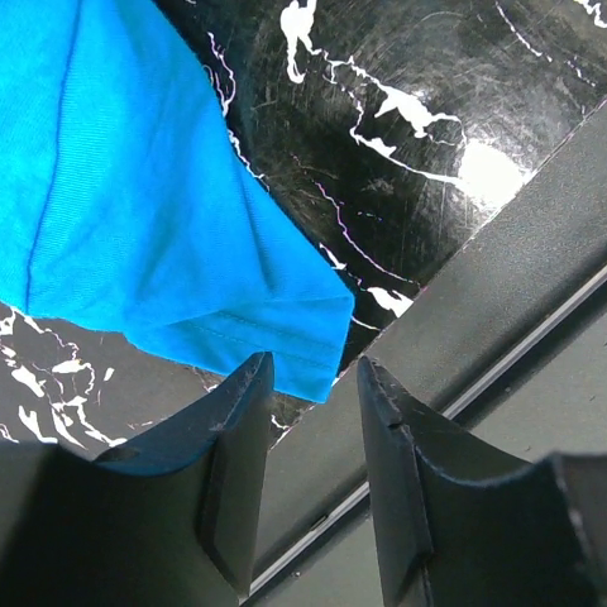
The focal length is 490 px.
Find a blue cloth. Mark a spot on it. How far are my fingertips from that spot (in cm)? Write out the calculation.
Where the fingertips would meet: pixel (315, 372), depth ≈ 14.9 cm
Blue cloth: pixel (85, 192), depth ≈ 11.8 cm
Ahead = object depth - fingertip depth = 11.8 - 14.9 = -3.1 cm
Right of the fingertips ≈ -5.5 cm
Down from the fingertips ≈ -4.7 cm
Distance = √(ahead² + right² + down²) = √((-3.1)² + (-5.5)² + (-4.7)²) = 7.9 cm
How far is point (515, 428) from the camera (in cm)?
16.3
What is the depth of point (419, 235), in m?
0.150
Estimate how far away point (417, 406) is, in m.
0.104
